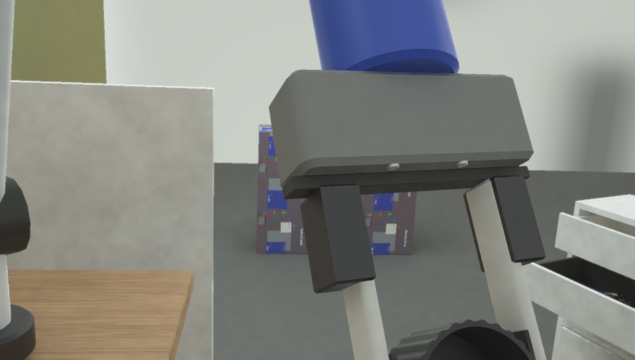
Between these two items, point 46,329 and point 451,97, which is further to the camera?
point 46,329

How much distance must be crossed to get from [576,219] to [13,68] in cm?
423.7

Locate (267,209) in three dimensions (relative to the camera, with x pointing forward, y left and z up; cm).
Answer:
(299.0, 24.8, -14.7)

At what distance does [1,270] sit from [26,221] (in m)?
0.056

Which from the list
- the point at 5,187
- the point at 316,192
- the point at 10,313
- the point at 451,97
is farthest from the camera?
the point at 10,313

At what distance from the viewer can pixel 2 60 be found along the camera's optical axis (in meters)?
0.513

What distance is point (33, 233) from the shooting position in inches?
41.96

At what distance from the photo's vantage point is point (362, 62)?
0.253m

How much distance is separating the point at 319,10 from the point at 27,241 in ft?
1.508

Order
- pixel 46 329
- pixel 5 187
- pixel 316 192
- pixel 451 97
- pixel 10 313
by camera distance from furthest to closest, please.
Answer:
pixel 46 329
pixel 10 313
pixel 5 187
pixel 451 97
pixel 316 192

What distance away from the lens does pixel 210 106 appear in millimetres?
1041

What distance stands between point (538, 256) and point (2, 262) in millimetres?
534

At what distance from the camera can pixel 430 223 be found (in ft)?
12.046

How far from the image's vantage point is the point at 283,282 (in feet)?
8.893

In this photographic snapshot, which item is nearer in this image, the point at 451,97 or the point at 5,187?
the point at 451,97

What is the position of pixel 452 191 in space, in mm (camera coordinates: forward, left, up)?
(4482, -1010, -87)

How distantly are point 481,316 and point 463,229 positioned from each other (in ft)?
3.876

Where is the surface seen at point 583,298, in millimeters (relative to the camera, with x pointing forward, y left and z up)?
(1525, -677, -302)

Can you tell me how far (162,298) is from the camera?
76.8 cm

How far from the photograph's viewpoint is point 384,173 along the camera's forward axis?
25.4cm

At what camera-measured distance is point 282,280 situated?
272.7 centimetres

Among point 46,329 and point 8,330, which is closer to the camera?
point 8,330

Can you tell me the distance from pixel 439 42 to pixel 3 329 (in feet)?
1.795
